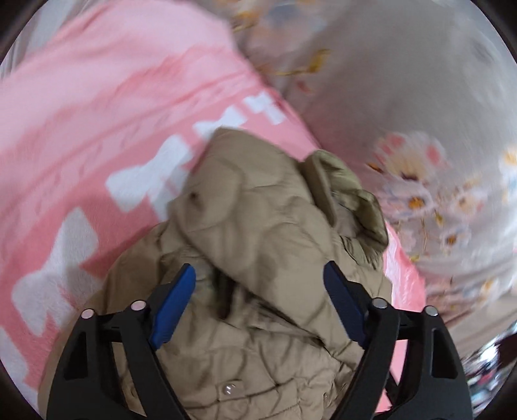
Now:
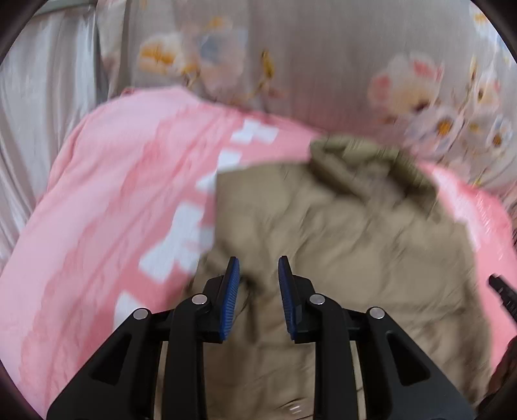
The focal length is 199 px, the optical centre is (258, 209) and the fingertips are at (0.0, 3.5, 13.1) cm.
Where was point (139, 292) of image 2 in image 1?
[96, 215]
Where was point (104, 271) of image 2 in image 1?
[62, 172]
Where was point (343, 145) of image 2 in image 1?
[338, 168]
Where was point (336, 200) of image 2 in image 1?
[313, 207]
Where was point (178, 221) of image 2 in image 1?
[165, 152]
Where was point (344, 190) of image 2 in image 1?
[318, 202]
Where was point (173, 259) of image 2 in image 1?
[145, 192]
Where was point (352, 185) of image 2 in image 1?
[332, 204]
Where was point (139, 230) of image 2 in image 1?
[118, 141]
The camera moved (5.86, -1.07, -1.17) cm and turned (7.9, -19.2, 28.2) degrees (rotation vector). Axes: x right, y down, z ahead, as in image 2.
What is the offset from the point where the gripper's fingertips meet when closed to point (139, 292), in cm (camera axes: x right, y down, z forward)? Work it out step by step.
Match in image 1: (96, 215)
Lens distortion: noticeable, but triangulation still works here
Corrected for the turn = (96, 215) rotated by (-7.9, 19.2, -28.2) degrees = (204, 290)
Shift in x = 204 - 139 = 65 px
Pixels from centre = 204 - 258 = -54 px
Depth = (focal length * move right - pixels from centre * move ahead) / shift = (199 * 5.86 - (-54) * (-1.17)) / 65 = (1166.14 - 63.18) / 65 = 1102.96 / 65 = 17.0 cm
Right of the camera: about -12.6 cm
Down from the camera: about 8.8 cm
From the fingertips = (right, down, depth) - fingertips = (-12.6, 8.8, 17.0) - (0.0, 3.5, 13.1) = (-12.6, 5.3, 3.9) cm
Would the fingertips close on that exact spot? no
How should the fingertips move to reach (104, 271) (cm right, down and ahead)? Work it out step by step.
Match in image 1: (62, 172)
Lens distortion: too large to triangulate
Depth by eye: about 17.9 cm
Right of the camera: about -18.7 cm
Down from the camera: about 7.7 cm
From the fingertips = (right, down, depth) - fingertips = (-18.7, 7.7, 17.9) - (0.0, 3.5, 13.1) = (-18.7, 4.2, 4.8) cm
Would the fingertips close on that exact spot? no
